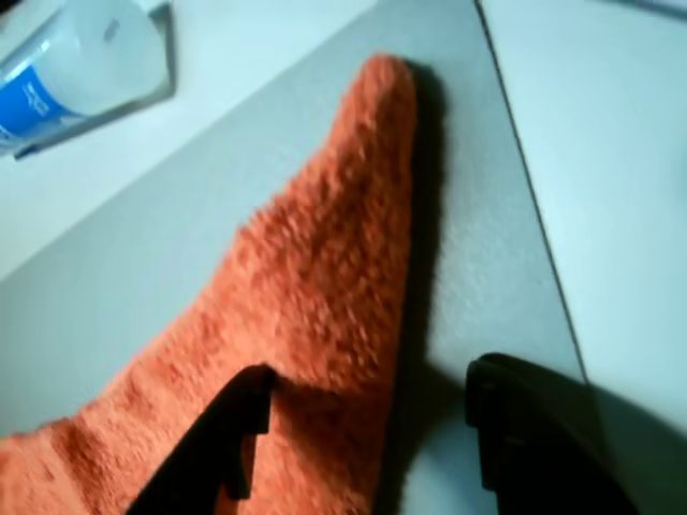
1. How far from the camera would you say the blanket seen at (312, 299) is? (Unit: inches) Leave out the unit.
5.3
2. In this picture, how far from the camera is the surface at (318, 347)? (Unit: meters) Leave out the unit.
0.134
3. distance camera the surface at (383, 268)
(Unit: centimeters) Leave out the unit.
13.4
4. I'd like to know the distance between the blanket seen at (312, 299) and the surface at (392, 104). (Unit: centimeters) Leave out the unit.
4.0
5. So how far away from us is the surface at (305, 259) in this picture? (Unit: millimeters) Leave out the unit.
134
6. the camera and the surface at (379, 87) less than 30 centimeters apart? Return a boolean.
True
